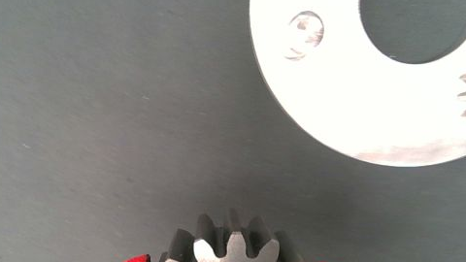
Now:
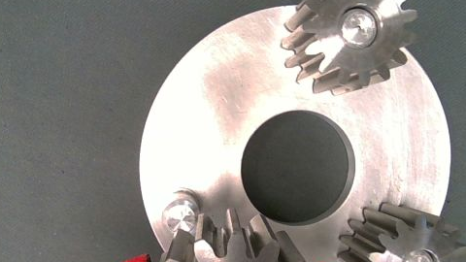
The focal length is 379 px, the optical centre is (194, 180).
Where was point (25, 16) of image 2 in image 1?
out of view
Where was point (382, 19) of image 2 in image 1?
out of view
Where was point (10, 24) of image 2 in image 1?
out of view
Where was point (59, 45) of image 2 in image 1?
out of view
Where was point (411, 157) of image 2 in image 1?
out of view
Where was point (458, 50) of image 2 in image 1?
out of view
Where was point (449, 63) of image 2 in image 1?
out of view
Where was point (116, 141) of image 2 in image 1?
out of view
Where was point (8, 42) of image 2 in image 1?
out of view
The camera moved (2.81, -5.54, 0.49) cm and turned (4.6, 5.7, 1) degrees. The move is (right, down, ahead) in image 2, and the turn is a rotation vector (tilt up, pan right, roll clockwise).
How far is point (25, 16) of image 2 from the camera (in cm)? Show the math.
In image 1: out of view, so can't triangulate
Depth by eye ≈ 15.2 cm
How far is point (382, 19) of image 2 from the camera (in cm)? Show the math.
In image 1: out of view, so can't triangulate
Depth by eye ≈ 12.8 cm
